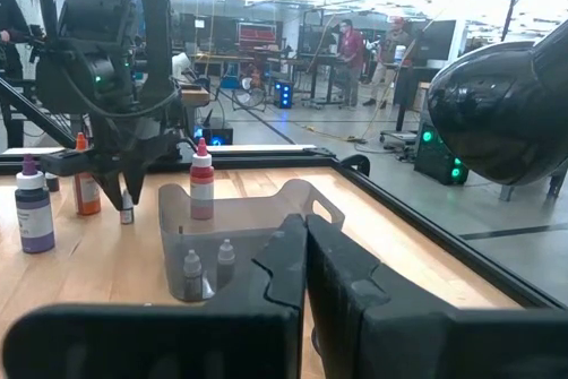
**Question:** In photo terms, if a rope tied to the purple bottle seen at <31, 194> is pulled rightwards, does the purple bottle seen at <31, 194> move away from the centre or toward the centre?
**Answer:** toward the centre

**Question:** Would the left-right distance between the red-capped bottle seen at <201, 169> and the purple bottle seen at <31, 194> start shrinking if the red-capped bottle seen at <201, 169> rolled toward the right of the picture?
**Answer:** no

